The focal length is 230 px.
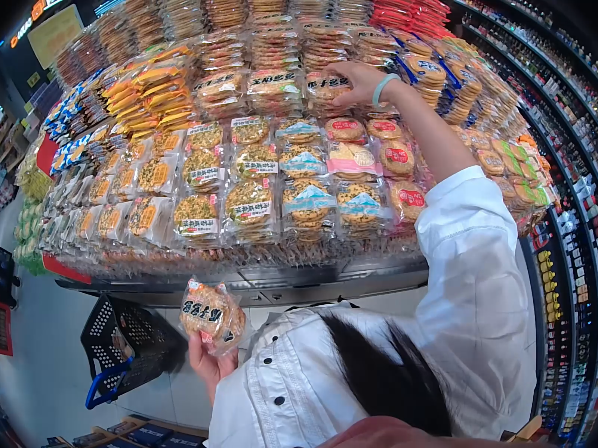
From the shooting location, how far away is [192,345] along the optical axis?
0.276 meters

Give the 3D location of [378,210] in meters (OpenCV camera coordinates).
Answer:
(0.126, -0.022, 0.354)

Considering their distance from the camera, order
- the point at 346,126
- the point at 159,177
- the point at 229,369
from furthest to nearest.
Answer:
the point at 346,126 → the point at 159,177 → the point at 229,369

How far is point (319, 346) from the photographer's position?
0.769ft

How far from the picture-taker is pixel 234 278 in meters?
0.695

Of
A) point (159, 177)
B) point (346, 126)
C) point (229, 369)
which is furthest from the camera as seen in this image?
point (346, 126)

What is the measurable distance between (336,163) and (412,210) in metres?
0.149

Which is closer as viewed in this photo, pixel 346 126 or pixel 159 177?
pixel 159 177

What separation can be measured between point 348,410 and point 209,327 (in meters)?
0.228

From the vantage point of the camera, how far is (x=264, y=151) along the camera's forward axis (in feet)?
1.254

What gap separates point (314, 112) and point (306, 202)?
0.703ft

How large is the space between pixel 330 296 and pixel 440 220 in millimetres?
1279

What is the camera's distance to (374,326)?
0.728ft

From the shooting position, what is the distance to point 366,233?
0.398 meters

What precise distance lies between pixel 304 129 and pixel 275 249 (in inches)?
9.39

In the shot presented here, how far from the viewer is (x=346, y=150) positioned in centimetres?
39.0

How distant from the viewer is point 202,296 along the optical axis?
322mm

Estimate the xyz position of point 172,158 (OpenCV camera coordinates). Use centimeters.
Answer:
(-23.7, -12.7, 37.7)

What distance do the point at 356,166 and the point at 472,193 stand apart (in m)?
0.201

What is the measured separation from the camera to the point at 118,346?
924 millimetres

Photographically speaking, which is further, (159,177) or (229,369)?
(159,177)

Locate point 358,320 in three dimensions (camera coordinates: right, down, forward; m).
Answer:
(0.068, 0.109, 0.241)
